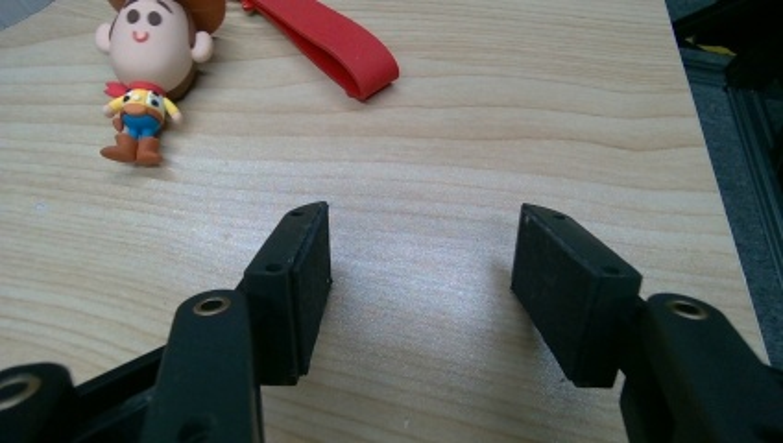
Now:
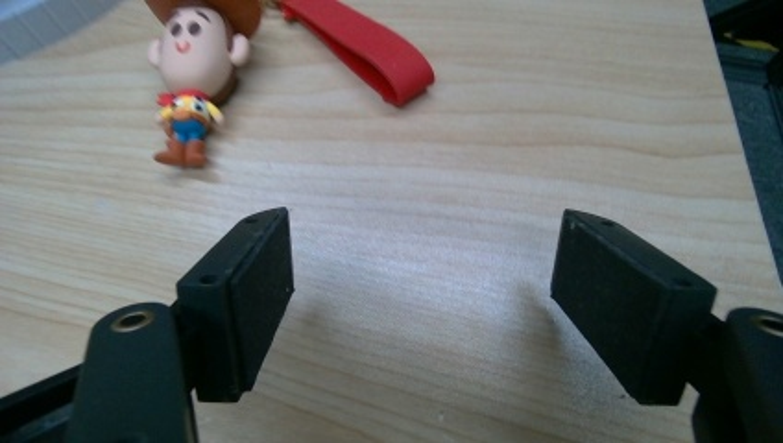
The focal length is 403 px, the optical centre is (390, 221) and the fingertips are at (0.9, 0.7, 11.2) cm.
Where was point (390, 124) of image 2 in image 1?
[354, 119]
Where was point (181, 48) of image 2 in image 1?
[139, 39]
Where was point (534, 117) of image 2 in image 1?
[501, 111]
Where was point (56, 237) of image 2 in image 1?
out of view
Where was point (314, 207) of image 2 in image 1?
[274, 205]
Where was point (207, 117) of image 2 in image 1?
[163, 113]
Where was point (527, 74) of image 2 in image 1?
[493, 68]
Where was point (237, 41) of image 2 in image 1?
[200, 36]
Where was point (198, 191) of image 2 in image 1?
[149, 190]
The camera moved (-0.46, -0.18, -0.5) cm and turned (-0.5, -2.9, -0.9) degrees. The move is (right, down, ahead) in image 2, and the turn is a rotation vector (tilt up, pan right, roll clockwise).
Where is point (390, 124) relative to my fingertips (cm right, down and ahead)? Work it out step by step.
In image 1: (354, 119)
Lens distortion: small
Without the rotation = (354, 119) rotated by (0.5, 2.9, 0.9) degrees = (376, 115)
Shift in x = 376 - 390 = -14 px
Pixels from centre = 376 - 390 = -14 px
Depth = (focal length * move right - pixels from centre * move ahead) / shift = (403 * (-0.46) - (-14) * (-0.5)) / (-14) = (-185.38 - 7) / (-14) = -192.38 / (-14) = 13.7 cm
Right of the camera = (x - centre x) * depth / focal length = (390 - 390) * 13.7 / 403 = 0.0 cm
Down from the camera = (y - centre y) * depth / focal length = (124 - 221) * 13.7 / 403 = -3.3 cm
From the fingertips = (right, down, depth) - fingertips = (0.0, -3.3, 13.7) - (0.9, 0.7, 11.2) = (-0.9, -4.0, 2.5) cm
Between the fingers? no
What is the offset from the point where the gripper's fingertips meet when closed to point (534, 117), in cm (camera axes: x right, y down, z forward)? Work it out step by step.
In image 1: (501, 111)
Lens distortion: small, but there's too little parallax to triangulate reliably
Estimated depth ≈ 14.2 cm
Right of the camera = (x - centre x) * depth / focal length = (534 - 390) * 14.2 / 403 = 5.1 cm
Down from the camera = (y - centre y) * depth / focal length = (117 - 221) * 14.2 / 403 = -3.7 cm
From the fingertips = (right, down, depth) - fingertips = (5.1, -3.7, 14.2) - (0.9, 0.7, 11.2) = (4.2, -4.4, 3.0) cm
Between the fingers? no
